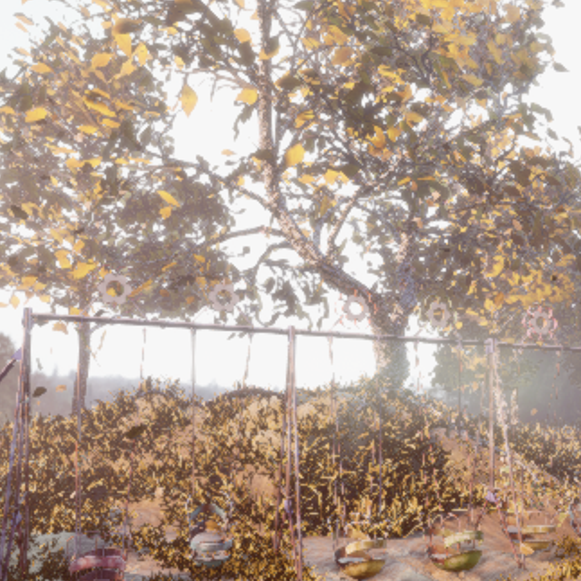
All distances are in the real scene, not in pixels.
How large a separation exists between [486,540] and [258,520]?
25.9ft

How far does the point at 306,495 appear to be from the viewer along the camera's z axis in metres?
19.2

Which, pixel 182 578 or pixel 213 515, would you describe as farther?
pixel 213 515

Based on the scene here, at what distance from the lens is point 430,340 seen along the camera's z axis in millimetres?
15812

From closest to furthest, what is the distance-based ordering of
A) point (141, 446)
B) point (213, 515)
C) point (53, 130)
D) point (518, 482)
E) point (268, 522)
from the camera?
point (268, 522), point (213, 515), point (518, 482), point (141, 446), point (53, 130)

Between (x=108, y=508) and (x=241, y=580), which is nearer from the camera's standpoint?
(x=241, y=580)

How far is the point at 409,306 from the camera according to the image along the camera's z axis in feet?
108

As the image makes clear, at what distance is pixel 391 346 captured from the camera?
105 feet

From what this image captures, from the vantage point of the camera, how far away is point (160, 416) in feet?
89.8

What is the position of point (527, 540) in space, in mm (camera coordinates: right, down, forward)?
(7045, 7431, 15458)

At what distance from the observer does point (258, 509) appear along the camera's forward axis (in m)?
18.6

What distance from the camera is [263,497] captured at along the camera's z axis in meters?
19.6

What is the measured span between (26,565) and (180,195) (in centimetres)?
3794

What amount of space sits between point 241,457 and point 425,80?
15.4m

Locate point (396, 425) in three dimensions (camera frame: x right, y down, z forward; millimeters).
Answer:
(4507, 5734, 23107)

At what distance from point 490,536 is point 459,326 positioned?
3880cm

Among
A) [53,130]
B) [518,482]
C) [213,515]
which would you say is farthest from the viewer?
[53,130]

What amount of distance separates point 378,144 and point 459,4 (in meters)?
14.5

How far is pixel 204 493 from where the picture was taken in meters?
20.7

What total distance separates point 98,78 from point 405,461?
42.6 m

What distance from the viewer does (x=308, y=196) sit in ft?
116

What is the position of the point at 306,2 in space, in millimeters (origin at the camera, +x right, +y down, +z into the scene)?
(817, -10248, 22734)

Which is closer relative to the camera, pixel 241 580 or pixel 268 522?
pixel 241 580
